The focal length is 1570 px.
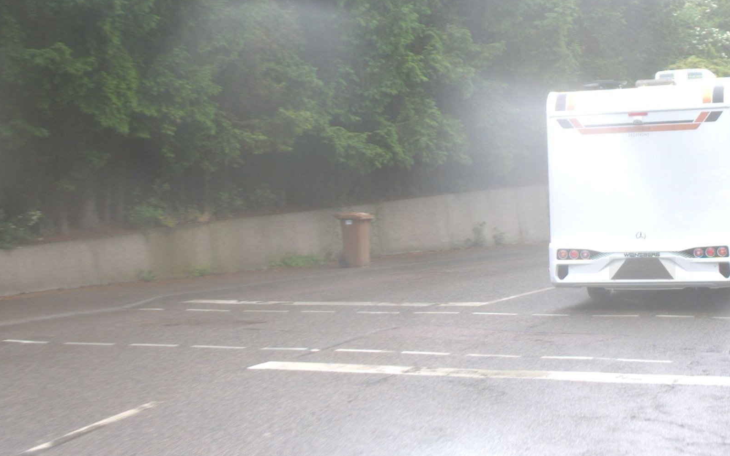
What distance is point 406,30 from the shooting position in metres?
28.4

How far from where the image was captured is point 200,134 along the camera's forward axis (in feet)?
80.3

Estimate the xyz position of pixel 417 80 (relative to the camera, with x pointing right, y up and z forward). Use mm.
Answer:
(1010, 2827, 30280)

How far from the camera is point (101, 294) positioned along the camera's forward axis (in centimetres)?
2117

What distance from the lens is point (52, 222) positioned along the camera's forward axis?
2207cm

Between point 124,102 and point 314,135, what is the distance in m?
4.94

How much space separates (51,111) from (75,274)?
2501 millimetres

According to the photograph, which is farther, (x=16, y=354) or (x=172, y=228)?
(x=172, y=228)

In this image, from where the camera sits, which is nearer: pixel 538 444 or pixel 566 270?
pixel 538 444

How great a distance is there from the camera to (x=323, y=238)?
28507 mm

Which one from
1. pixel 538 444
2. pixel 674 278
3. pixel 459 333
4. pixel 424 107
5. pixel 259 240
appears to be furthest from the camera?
pixel 424 107

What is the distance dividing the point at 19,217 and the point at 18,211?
9.0 inches

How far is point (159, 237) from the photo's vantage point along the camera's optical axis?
24086 mm

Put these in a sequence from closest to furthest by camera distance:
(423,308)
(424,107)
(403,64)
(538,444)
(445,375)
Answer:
(538,444) < (445,375) < (423,308) < (403,64) < (424,107)

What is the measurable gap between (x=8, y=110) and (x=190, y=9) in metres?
3.42

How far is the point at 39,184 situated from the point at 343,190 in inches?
366

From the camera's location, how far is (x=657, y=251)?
17.6 meters

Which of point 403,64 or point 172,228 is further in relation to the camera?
point 403,64

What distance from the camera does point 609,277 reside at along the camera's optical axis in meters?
17.8

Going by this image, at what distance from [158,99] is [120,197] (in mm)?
2349

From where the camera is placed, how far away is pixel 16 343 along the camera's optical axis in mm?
15379

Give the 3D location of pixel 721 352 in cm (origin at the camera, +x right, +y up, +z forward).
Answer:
(328, -114, 1440)

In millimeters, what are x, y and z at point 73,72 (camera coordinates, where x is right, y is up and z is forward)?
(-3813, 2017, 20522)
